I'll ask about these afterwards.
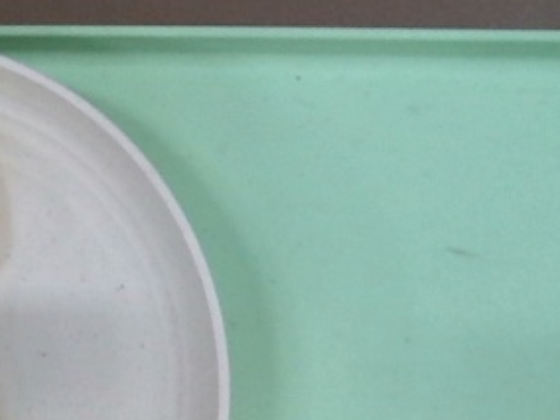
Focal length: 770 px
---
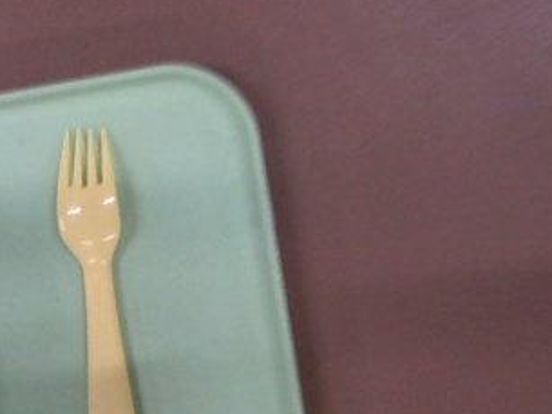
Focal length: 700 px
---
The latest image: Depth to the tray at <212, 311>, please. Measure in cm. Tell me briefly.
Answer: Estimated at 28.7 cm.
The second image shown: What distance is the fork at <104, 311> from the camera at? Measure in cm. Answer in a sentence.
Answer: The depth is 28.3 cm.
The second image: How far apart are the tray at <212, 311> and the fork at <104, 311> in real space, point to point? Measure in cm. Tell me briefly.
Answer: Around 4.4 cm.
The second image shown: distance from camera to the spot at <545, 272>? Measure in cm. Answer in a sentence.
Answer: The camera is 29.3 cm from the spot at <545, 272>.
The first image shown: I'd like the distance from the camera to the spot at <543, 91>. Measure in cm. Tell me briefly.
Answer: Around 24.3 cm.
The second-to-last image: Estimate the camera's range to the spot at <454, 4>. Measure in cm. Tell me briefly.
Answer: 24.6 cm from the camera.
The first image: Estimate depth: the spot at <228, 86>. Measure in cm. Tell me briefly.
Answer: Close to 23.8 cm.
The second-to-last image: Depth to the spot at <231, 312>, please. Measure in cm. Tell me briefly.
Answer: 23.4 cm from the camera.
